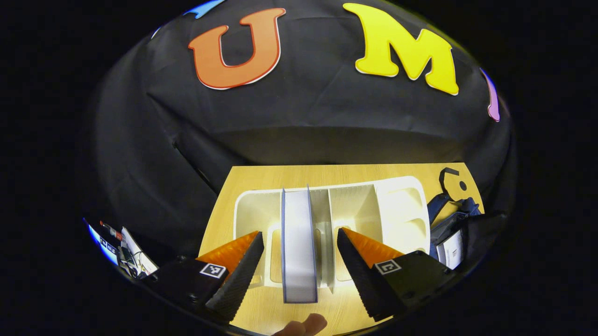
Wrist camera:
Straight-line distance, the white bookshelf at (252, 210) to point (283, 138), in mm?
around 261 millimeters

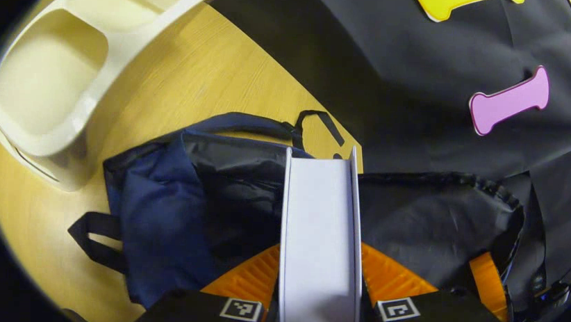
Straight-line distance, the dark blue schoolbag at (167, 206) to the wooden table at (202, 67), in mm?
around 246 millimeters

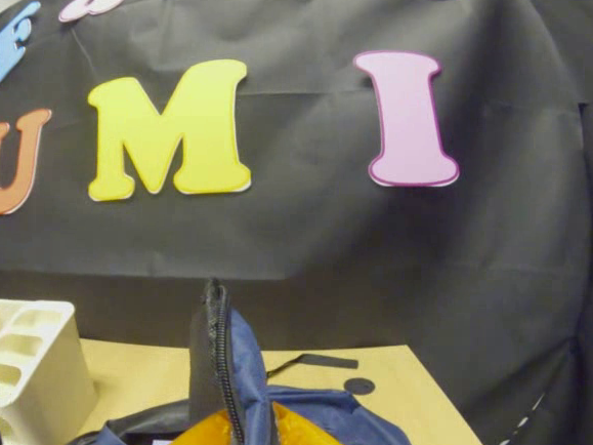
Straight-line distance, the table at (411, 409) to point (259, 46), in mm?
around 793 millimeters

